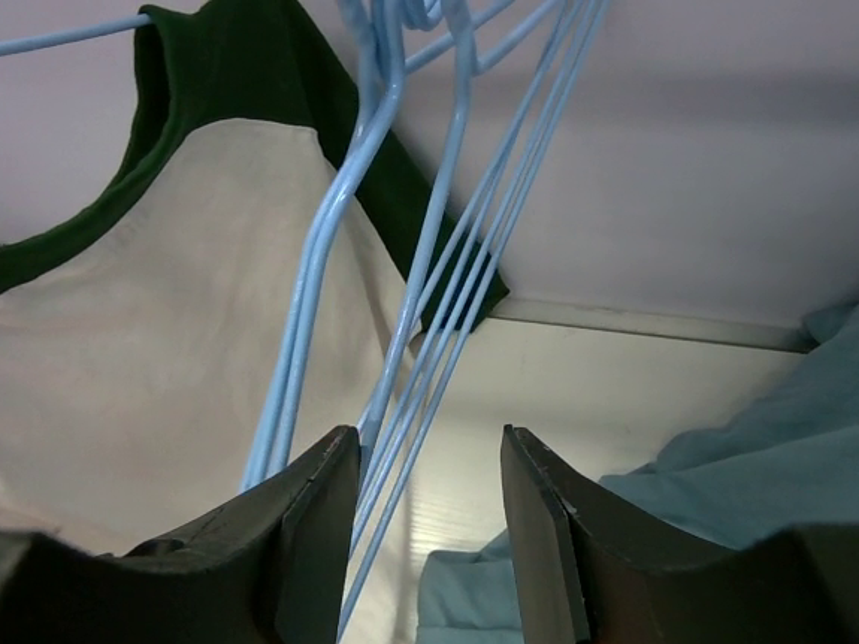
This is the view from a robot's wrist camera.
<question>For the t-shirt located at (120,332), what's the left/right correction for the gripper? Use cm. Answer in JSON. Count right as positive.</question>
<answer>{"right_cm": -16.4}</answer>
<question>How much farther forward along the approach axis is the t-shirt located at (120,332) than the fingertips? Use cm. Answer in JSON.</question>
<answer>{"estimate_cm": 12.9}</answer>
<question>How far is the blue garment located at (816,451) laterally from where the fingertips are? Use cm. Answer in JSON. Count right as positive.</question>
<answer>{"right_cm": 21.6}</answer>
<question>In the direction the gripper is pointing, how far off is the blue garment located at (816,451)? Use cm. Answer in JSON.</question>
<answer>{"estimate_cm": 9.3}</answer>
